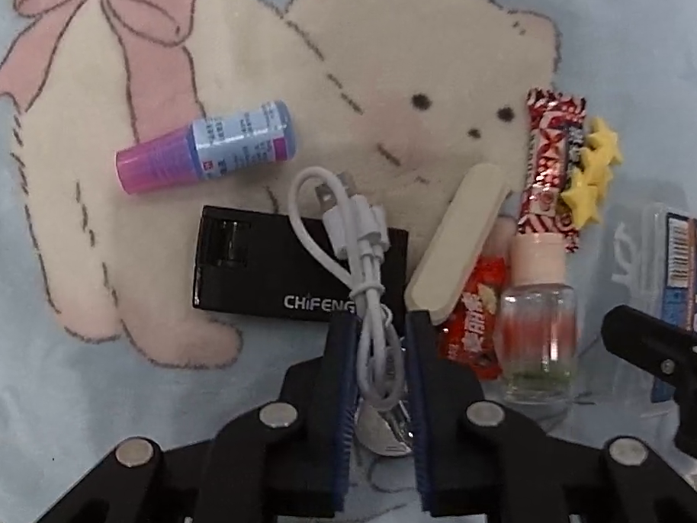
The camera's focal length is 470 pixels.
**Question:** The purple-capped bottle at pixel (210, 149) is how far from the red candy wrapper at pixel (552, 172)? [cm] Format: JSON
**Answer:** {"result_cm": 12.5}

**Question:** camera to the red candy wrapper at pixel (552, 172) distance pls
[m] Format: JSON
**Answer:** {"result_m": 0.174}

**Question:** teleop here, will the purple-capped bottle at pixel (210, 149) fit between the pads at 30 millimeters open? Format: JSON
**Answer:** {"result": true}

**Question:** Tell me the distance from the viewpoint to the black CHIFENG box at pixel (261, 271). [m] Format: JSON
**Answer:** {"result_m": 0.139}

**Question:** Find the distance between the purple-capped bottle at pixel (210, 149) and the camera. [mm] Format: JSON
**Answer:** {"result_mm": 131}

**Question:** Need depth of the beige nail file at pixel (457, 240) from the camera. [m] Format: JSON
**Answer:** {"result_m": 0.156}

